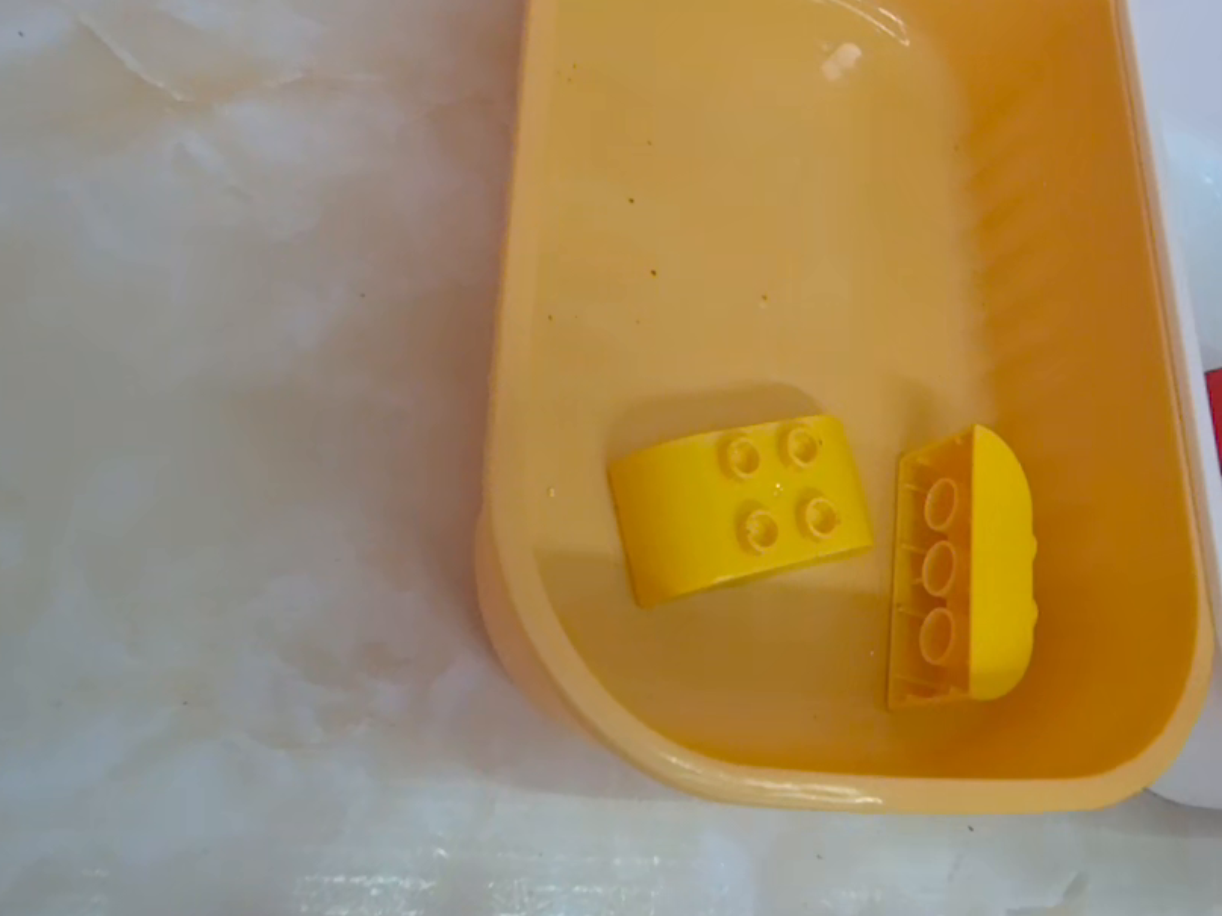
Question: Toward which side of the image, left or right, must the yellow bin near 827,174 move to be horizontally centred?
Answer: left

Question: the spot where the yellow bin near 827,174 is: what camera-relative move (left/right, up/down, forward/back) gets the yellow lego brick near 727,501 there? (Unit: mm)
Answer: 29 to the right / 84 up / 69 forward

